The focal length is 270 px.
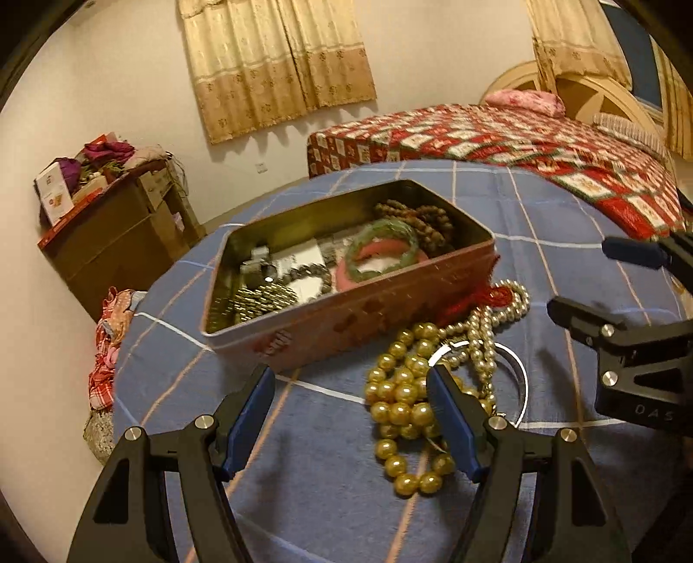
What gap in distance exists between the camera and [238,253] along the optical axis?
0.265 m

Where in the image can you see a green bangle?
(381, 251)

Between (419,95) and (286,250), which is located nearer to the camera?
(286,250)

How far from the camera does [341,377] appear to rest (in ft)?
0.529

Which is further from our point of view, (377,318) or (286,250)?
(286,250)

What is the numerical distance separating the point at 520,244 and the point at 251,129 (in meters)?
2.218

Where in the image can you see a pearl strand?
(490, 329)

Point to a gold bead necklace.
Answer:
[403,403]

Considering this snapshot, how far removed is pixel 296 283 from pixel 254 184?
2.227 m

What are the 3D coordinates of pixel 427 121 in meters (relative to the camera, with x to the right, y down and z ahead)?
(0.327, -0.741, 0.908)

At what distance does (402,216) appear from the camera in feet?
0.790

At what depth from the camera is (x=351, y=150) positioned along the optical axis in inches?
37.58

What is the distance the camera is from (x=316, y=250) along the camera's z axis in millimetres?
272

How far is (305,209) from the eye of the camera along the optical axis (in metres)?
0.262

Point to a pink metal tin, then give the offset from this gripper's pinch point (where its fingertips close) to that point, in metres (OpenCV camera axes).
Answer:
[347, 321], offset (-0.001, -0.021, 0.027)

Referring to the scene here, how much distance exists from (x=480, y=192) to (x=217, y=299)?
33.5 cm

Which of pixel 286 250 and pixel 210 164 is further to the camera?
pixel 210 164

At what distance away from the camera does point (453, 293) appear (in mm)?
167

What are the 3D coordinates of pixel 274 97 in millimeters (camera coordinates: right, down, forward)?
(-602, -1618, 1639)

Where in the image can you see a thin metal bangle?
(520, 381)

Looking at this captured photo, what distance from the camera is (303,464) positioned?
12.2 centimetres

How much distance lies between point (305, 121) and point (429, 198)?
7.519ft
